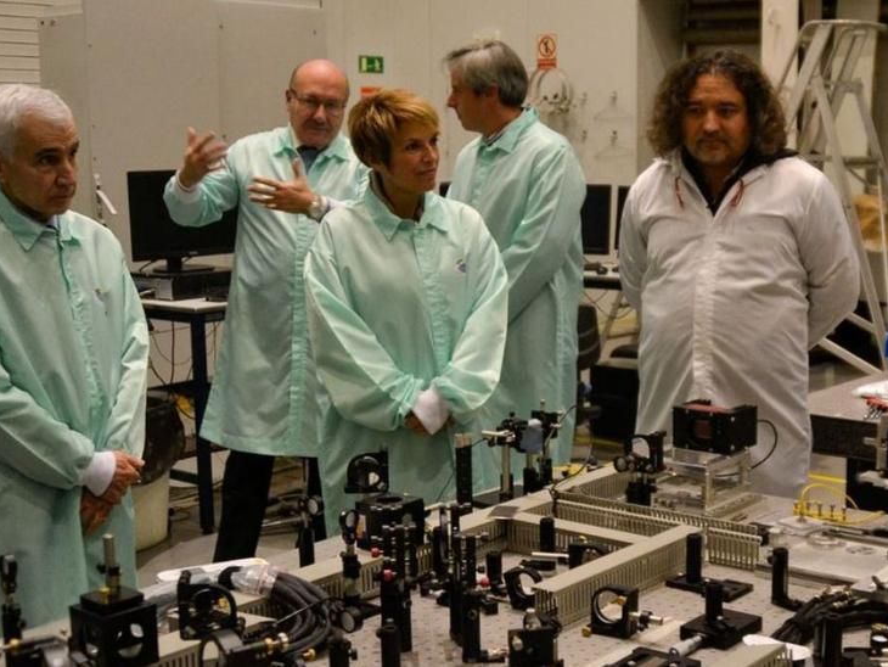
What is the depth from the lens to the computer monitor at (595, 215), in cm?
603.9
